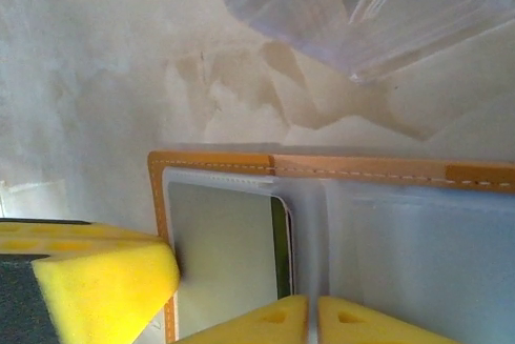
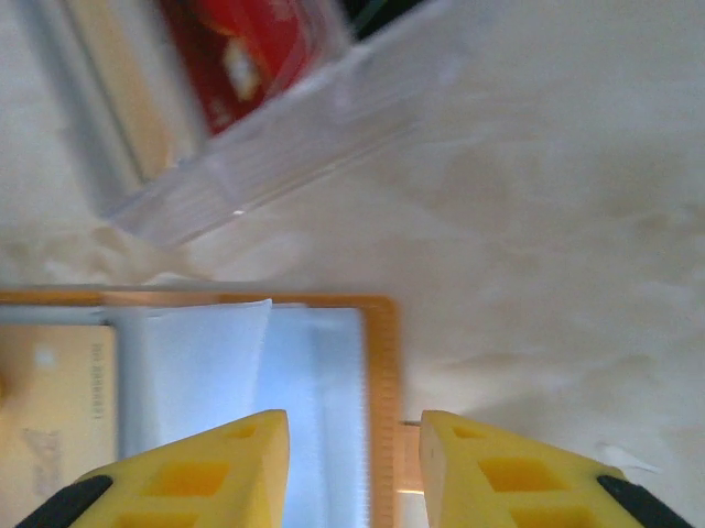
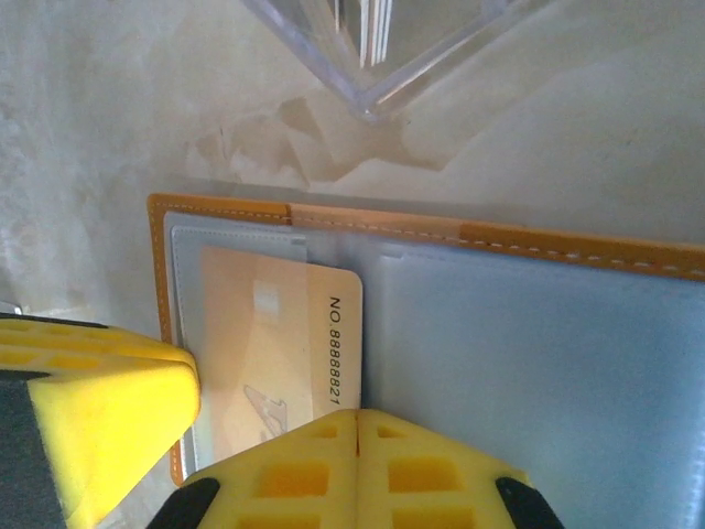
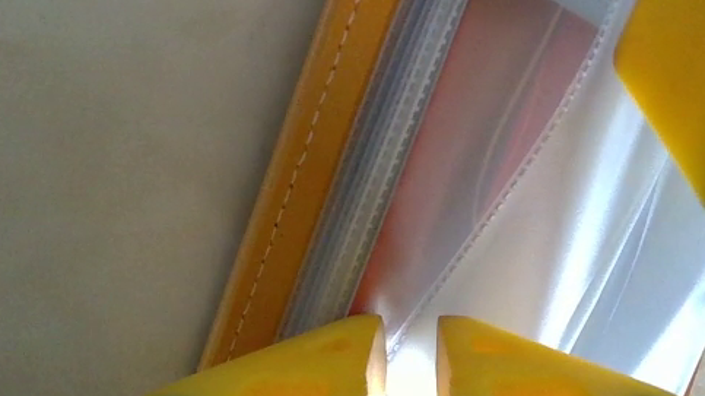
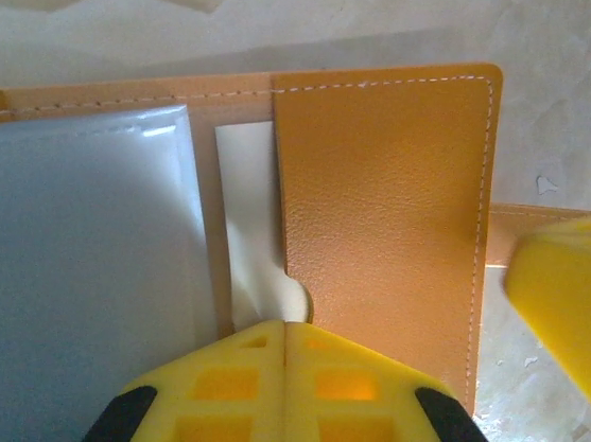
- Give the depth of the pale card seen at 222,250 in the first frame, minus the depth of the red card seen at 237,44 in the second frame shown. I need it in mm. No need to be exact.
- 31 millimetres.
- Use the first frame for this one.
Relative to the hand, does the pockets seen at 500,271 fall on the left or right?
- Right.
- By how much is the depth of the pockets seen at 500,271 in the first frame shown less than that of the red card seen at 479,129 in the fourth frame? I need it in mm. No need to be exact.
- 27 millimetres.
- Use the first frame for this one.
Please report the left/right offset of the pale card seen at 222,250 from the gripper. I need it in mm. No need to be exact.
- Left 26 millimetres.
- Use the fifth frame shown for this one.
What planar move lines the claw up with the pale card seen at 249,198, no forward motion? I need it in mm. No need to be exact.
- Left 7 millimetres, then up 33 millimetres.
